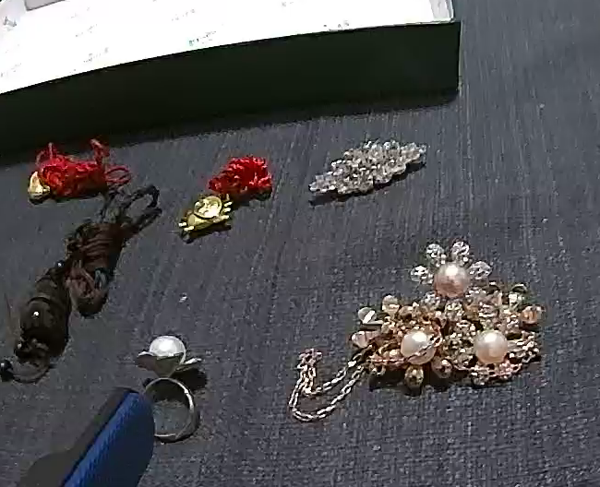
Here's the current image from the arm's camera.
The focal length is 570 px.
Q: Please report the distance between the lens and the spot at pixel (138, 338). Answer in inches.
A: 7.1 inches
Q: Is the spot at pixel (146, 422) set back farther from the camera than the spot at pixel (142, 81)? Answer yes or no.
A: no
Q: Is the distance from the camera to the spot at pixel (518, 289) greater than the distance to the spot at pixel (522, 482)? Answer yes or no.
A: yes
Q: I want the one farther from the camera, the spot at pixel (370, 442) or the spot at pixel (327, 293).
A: the spot at pixel (327, 293)
